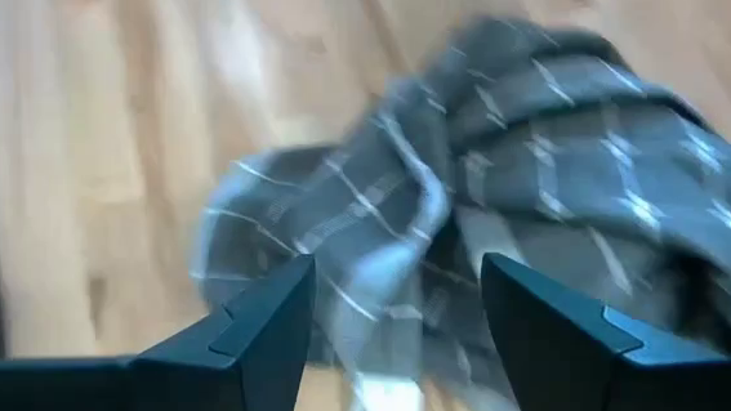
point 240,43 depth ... 9.4 inches
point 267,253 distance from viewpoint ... 7.2 inches
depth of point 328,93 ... 9.0 inches
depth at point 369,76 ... 9.0 inches
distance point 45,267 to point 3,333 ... 1.5 inches
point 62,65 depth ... 9.7 inches
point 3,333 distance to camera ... 8.5 inches
